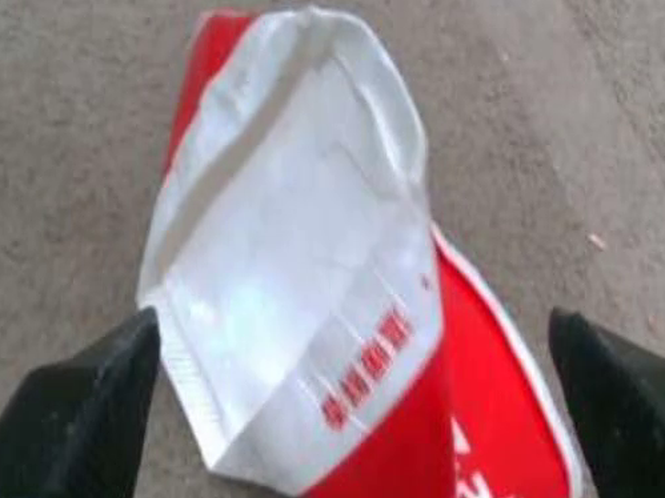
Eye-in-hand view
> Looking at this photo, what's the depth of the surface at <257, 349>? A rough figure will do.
192 mm
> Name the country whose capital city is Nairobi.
Nairobi is the capital of Kenya.
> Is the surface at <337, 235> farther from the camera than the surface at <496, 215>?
No
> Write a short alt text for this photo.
Crumpled red and white packaging on rough grey ground
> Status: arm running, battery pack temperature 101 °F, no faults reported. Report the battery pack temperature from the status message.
101 °F
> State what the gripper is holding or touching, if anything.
The gripper doesn't appear to be holding anything; its jaws are open on either side of a crumpled wrapper-like item.
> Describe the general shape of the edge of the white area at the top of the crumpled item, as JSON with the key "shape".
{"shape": "rounded"}
